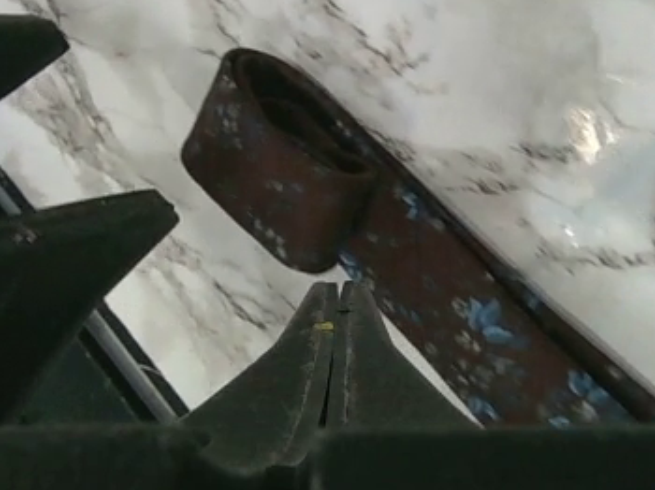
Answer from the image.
Need the closer of the point at (276, 369) and the point at (126, 212) to the camera. Reply in plain English.
Looking at the point at (276, 369) and the point at (126, 212), the camera sits closer to the point at (276, 369).
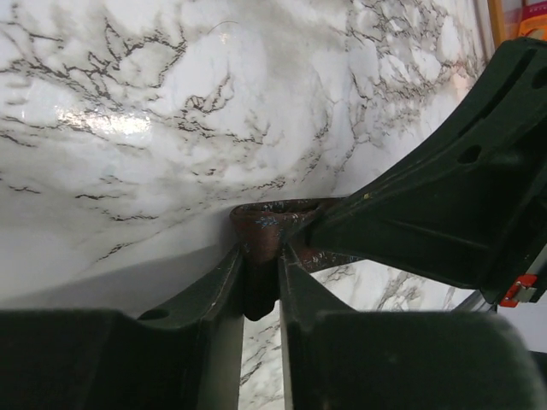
Need the closer of the point at (126, 301) and the point at (330, 298) to the camera. Reply in plain English.
Looking at the point at (126, 301) and the point at (330, 298), the camera sits closer to the point at (330, 298).
